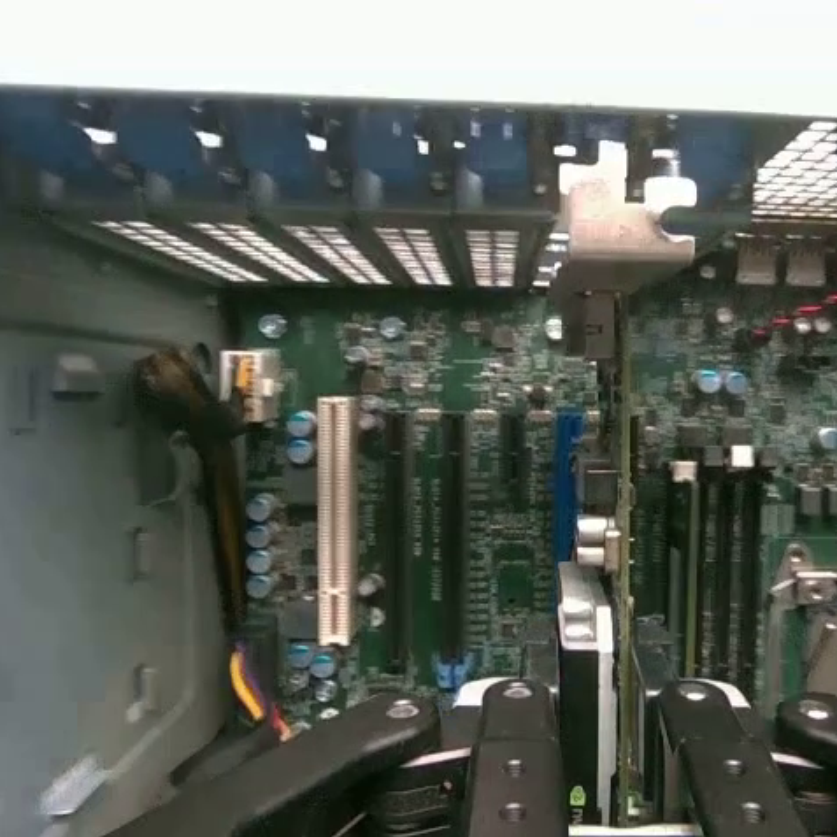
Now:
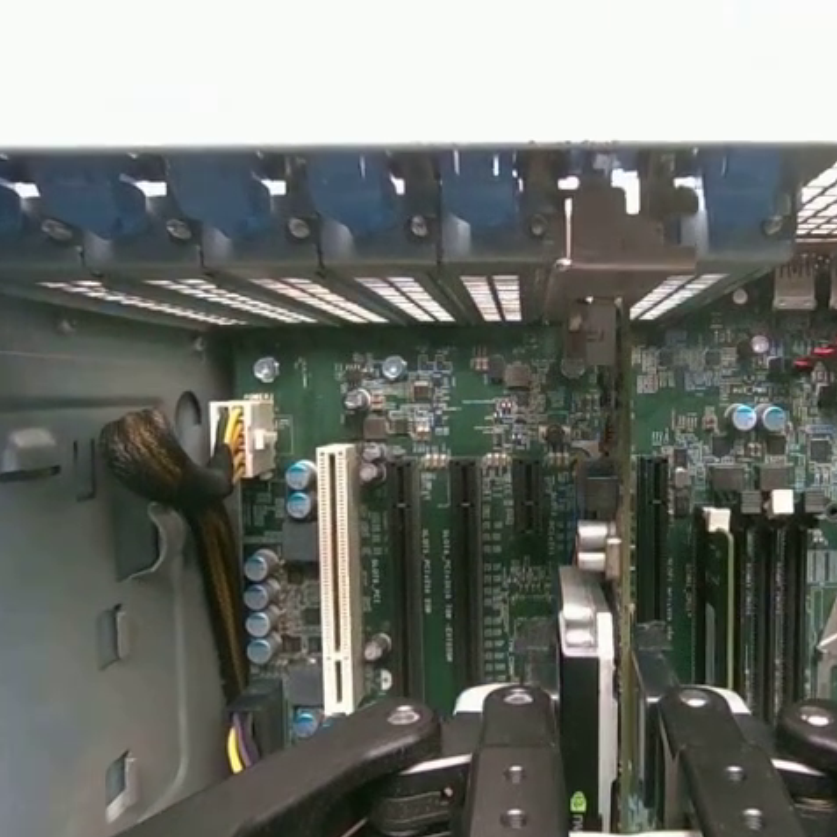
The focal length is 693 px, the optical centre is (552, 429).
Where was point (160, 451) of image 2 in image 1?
[188, 384]
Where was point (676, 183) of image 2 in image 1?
[655, 154]
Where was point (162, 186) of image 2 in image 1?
[217, 139]
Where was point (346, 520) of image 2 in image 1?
[345, 465]
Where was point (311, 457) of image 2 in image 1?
[312, 407]
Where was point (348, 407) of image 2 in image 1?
[349, 362]
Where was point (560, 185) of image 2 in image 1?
[556, 151]
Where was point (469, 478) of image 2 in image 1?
[458, 430]
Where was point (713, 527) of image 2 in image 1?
[678, 477]
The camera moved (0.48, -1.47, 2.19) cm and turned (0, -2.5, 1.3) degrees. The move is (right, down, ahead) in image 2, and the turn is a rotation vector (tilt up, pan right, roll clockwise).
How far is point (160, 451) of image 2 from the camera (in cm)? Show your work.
Match in image 1: (188, 384)
Lens distortion: small
Without the rotation = (188, 384) rotated by (0, 2.5, -1.3) degrees = (225, 393)
Disparity in x = 225 - 160 = 65 px
Pixels from centre = 225 - 552 = -327 px
Depth = (focal length · move right - pixels from centre · move ahead) / disparity = (693 · 0.48 - (-327) · 2.19) / 65 = (332.64 - (-716.13)) / 65 = 1048.77 / 65 = 16.1 cm
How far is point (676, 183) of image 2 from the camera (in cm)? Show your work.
Match in image 1: (655, 154)
Lens distortion: small
Without the rotation = (655, 154) rotated by (0, 2.5, -1.3) degrees = (680, 149)
Disparity in y = 149 - 183 = -34 px
Pixels from centre = 149 - 429 = -280 px
Depth = (focal length · move down - pixels from centre · move ahead) / disparity = (693 · (-1.47) - (-280) · 2.19) / (-34) = (-1018.71 - (-613.2)) / (-34) = -405.51 / (-34) = 11.9 cm
